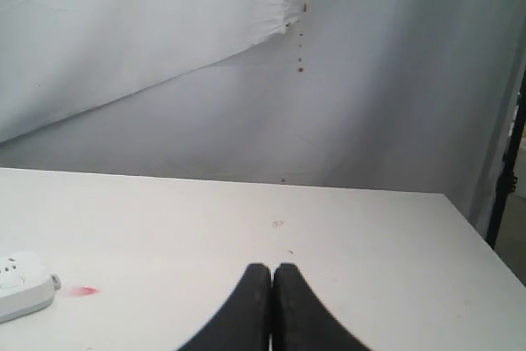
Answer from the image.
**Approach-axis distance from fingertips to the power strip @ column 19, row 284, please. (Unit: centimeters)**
about 24.7 centimeters

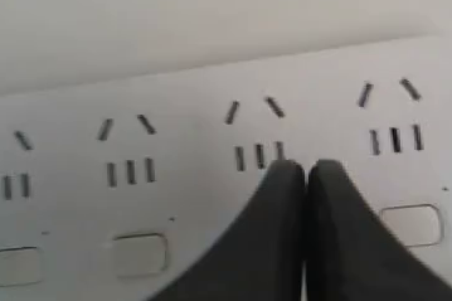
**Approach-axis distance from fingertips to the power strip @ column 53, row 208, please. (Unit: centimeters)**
about 7.1 centimeters

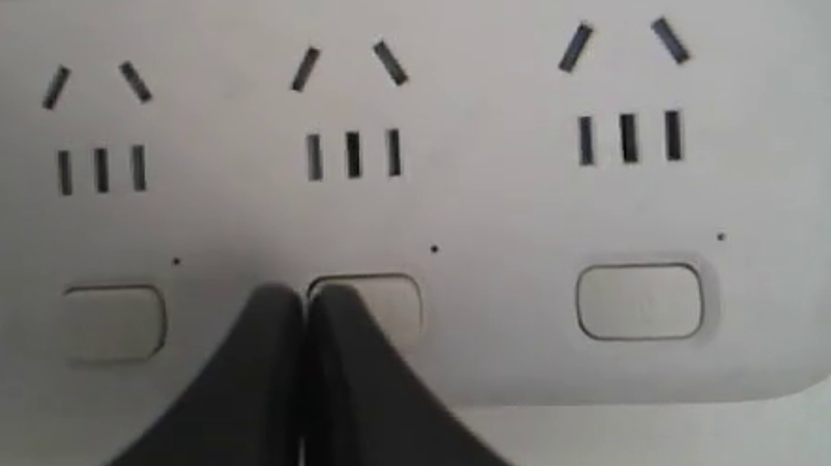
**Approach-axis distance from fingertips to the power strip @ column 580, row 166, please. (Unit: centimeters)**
about 3.1 centimeters

